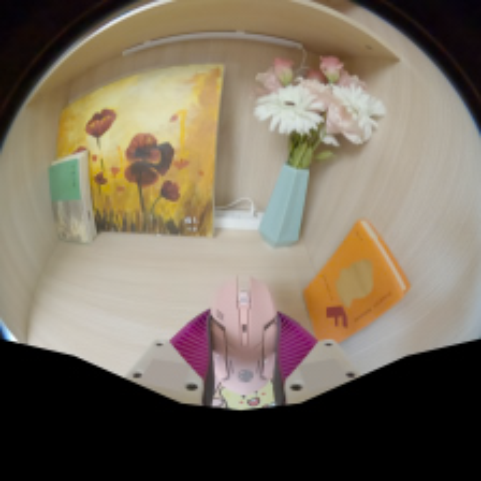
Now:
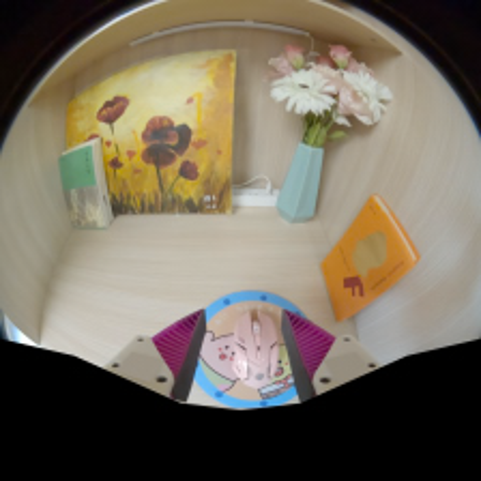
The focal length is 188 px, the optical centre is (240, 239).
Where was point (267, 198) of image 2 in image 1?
[250, 221]
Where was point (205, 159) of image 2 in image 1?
[186, 180]
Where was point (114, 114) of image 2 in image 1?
[102, 128]
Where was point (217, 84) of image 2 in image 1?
[202, 101]
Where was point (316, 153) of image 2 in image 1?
[301, 175]
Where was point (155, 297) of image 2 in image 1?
[132, 319]
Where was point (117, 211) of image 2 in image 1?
[100, 227]
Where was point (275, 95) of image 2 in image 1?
[258, 114]
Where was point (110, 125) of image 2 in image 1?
[97, 139]
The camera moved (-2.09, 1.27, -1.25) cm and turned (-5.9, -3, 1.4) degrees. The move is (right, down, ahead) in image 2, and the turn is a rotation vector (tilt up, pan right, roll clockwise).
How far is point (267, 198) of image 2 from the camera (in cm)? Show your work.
Same point in image 1: (250, 221)
Lens distortion: small
Without the rotation = (250, 221) rotated by (5.9, 3, -1.4) degrees = (259, 201)
Shift in x = 259 - 267 = -8 px, too small to triangulate
Depth ≈ 48.2 cm
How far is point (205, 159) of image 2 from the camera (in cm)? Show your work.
Same point in image 1: (186, 180)
Lens distortion: too large to triangulate
Depth ≈ 36.9 cm
